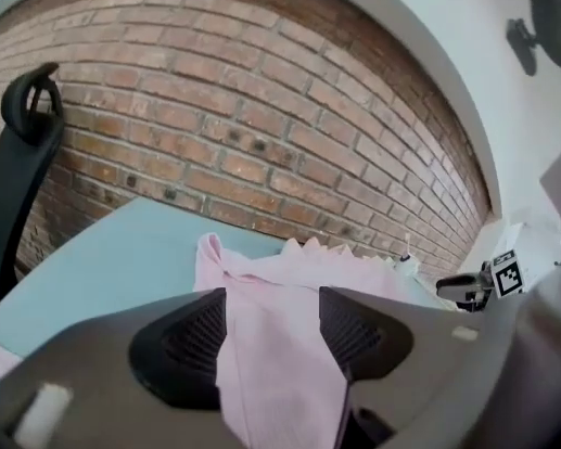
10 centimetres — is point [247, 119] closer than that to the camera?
no
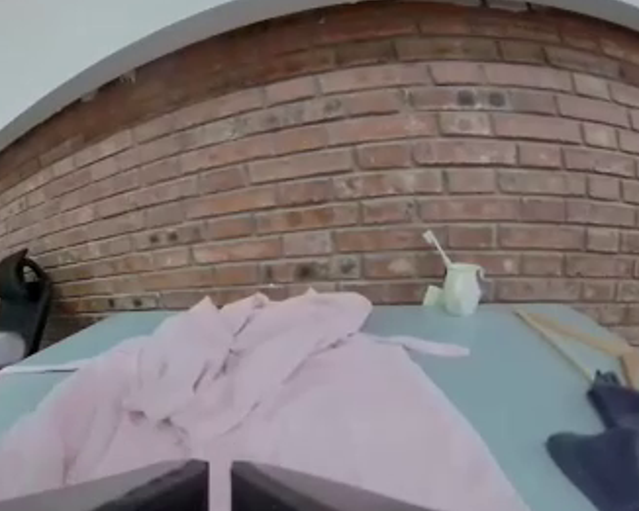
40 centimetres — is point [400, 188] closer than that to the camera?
no
